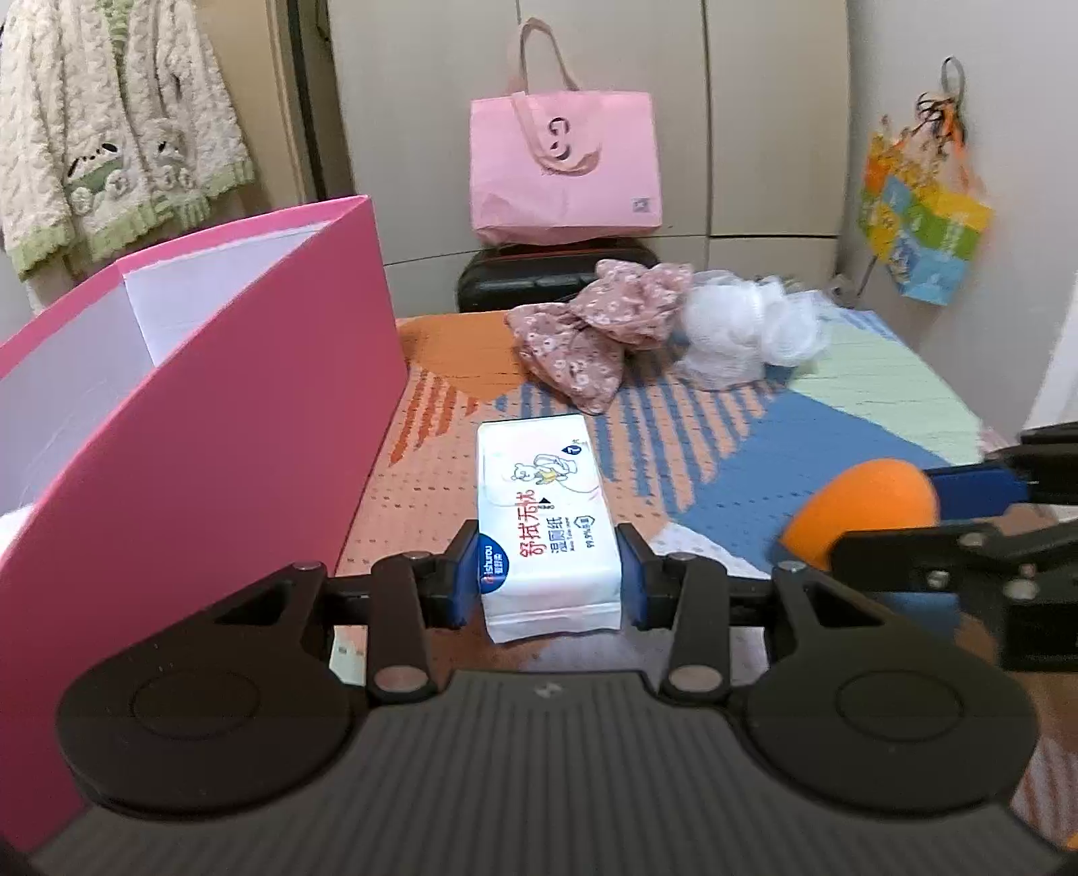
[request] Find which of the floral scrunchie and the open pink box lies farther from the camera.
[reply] floral scrunchie
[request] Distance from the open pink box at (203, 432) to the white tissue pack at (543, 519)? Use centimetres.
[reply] 10.1
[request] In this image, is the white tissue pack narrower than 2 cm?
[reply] No.
